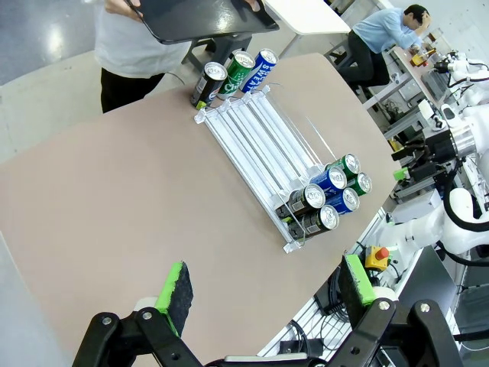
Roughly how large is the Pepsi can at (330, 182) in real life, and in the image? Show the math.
Actual span ≈ 6.2 cm
Opposite edges: (321, 188), (345, 173)
Span in pixels = √((345 - 321)² + (188 - 173)²) = 28 px
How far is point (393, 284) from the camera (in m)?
0.95
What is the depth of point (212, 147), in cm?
61.9
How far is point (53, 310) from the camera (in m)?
0.36
